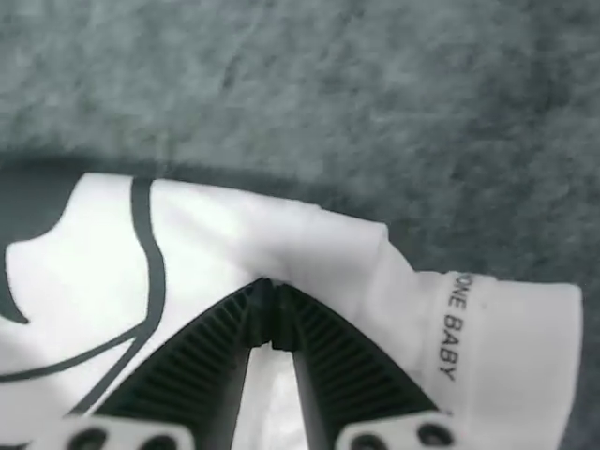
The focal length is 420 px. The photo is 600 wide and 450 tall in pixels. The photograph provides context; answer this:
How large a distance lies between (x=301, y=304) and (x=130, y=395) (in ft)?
0.17

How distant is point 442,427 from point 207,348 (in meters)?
0.06

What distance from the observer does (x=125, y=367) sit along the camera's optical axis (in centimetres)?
14.4

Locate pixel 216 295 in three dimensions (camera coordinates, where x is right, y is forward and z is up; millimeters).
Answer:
(-31, 139, -23)

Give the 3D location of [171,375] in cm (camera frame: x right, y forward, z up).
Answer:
(-3.0, 9.2, -3.3)

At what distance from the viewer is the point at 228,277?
0.14 m

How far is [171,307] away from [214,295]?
0.049 ft

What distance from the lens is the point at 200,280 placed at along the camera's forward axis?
0.454 ft

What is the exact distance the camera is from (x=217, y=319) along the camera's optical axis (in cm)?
11.2

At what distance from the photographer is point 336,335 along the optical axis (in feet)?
0.35

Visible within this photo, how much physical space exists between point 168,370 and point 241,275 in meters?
0.05

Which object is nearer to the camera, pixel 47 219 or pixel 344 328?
pixel 344 328

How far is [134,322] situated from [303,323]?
63 mm

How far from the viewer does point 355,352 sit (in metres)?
0.10

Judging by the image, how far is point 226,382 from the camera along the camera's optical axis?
9.4 centimetres

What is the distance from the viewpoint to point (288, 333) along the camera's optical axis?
0.393ft

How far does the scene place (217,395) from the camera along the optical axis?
0.09 metres

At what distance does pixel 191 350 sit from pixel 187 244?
45 millimetres

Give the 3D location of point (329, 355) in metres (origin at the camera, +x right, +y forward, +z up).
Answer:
(0.005, 0.101, -0.031)
